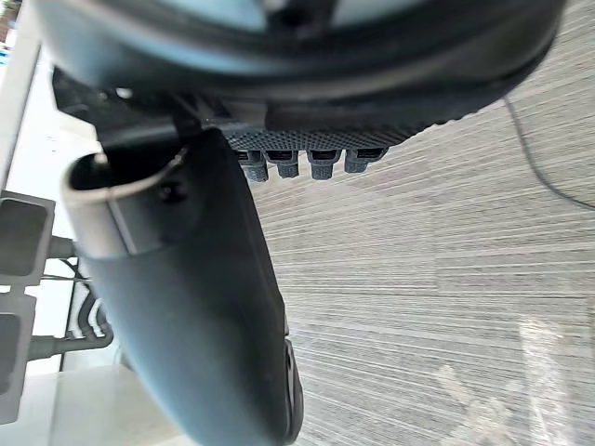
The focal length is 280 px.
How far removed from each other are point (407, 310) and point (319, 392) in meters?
0.362

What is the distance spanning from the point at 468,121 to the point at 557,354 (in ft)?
1.595

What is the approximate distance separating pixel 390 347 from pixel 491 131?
0.534 metres

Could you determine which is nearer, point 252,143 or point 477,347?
point 252,143

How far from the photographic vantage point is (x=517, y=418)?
0.491 m

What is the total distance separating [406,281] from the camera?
0.669m

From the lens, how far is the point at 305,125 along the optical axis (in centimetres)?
6.2

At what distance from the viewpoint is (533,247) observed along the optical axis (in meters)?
0.516

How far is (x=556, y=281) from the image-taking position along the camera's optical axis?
48.5 centimetres

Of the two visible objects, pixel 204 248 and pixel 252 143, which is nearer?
pixel 204 248

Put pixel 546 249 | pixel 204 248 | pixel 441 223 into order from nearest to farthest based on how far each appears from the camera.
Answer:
pixel 204 248, pixel 546 249, pixel 441 223

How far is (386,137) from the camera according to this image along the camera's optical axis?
3.17 inches

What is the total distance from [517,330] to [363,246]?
365mm

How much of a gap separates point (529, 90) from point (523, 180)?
7.34 inches

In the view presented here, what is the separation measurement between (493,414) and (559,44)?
0.721 m

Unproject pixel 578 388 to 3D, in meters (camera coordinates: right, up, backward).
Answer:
(0.450, -0.260, -0.441)

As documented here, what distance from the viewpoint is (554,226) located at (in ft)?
1.636

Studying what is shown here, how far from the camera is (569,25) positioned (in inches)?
20.21

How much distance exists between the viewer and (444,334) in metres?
0.595

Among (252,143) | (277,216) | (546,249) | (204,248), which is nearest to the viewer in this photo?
(204,248)

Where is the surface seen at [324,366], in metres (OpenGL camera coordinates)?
(0.064, -0.390, -0.792)

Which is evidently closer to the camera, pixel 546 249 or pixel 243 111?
pixel 243 111

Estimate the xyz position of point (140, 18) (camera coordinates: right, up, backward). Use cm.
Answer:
(-2.2, 2.8, -3.7)
